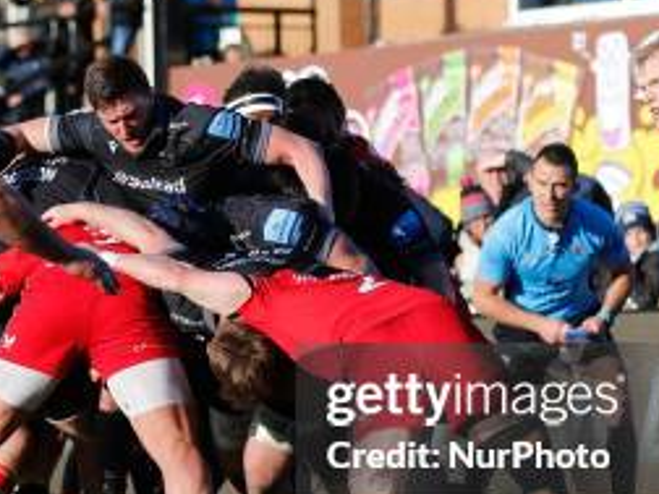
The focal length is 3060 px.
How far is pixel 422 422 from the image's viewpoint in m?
11.0

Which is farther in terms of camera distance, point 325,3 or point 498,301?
point 325,3

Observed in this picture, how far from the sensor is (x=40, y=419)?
12.2 metres

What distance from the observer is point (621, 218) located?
2016 centimetres

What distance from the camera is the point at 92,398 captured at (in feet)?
40.9

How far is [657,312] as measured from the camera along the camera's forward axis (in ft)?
58.4

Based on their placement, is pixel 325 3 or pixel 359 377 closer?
pixel 359 377

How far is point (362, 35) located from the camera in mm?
31695

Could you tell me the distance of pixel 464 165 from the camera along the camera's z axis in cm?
2540

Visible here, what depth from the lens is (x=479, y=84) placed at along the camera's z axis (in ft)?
83.9

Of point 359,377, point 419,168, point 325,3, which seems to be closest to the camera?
point 359,377

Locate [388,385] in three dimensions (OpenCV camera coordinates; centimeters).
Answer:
(21, 49, 1095)

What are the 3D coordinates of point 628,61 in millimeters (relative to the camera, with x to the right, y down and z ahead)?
(2361, -1467, 24332)

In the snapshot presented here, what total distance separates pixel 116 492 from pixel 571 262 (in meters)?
2.77

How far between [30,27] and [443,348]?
761 inches

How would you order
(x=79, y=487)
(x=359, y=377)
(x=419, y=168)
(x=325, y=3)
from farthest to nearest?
(x=325, y=3)
(x=419, y=168)
(x=79, y=487)
(x=359, y=377)

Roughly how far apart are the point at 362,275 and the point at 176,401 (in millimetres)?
832

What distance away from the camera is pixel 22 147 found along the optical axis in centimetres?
1246

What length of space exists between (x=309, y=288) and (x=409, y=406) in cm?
55

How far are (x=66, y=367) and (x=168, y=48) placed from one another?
1852cm

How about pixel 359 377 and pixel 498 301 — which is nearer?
pixel 359 377

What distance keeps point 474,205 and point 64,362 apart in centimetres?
724

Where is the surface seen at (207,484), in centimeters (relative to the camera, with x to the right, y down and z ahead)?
(-45, 87, 1123)
